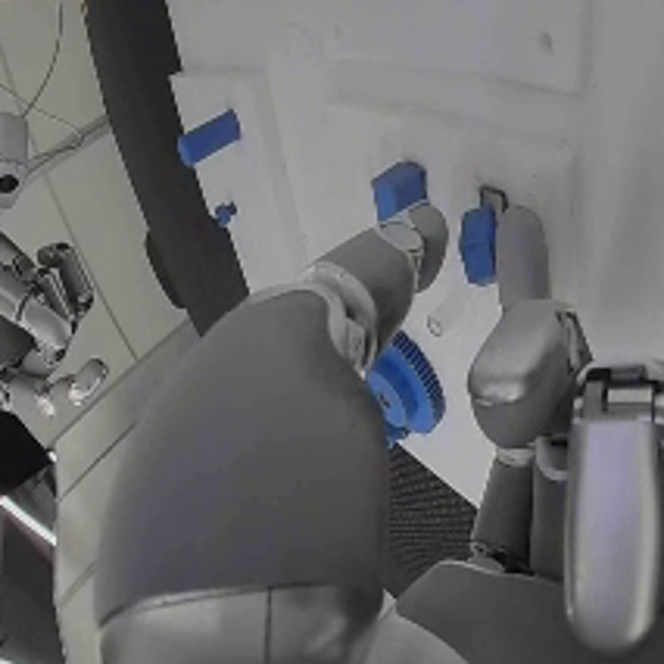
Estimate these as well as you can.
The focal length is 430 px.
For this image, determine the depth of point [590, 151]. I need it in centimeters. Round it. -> 10 cm
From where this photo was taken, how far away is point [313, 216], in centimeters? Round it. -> 25 cm
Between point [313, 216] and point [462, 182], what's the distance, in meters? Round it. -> 0.13 m
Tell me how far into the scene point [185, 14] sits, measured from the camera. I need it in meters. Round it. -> 0.28 m
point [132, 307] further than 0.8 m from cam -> yes
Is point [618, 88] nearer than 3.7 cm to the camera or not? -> no
